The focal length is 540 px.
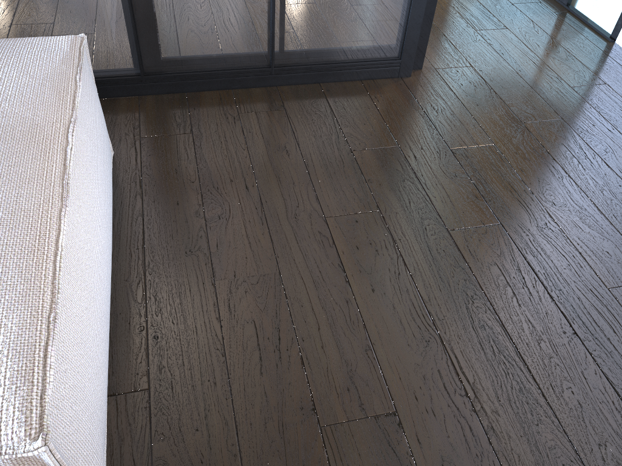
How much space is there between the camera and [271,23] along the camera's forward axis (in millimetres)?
1675

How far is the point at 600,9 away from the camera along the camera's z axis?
91.1 inches

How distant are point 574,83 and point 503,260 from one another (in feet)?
3.34

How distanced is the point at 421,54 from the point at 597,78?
26.6 inches

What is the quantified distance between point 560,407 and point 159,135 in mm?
1252

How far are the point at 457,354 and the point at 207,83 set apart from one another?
1173 millimetres

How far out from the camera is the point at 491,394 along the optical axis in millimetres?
1061

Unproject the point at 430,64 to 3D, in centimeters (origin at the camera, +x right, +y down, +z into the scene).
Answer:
(45, -64, 200)

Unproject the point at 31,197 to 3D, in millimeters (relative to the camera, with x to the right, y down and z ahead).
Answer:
(-443, -62, 854)

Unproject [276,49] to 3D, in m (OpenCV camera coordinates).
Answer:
(-0.11, -0.61, 1.75)

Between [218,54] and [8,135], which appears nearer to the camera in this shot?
[8,135]

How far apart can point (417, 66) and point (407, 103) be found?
0.80 feet

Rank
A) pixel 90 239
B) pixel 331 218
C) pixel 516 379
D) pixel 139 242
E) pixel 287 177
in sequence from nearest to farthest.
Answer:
pixel 90 239 → pixel 516 379 → pixel 139 242 → pixel 331 218 → pixel 287 177

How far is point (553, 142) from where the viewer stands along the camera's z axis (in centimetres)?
169

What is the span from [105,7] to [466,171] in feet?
3.71

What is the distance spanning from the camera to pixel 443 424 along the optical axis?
3.32 ft

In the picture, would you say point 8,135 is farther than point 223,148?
No

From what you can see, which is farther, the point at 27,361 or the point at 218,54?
the point at 218,54

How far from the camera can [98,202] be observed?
3.39ft

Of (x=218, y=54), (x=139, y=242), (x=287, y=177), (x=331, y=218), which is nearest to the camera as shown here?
(x=139, y=242)

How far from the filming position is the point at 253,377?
1.05m

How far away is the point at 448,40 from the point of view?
2148 mm

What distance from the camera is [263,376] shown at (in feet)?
3.47
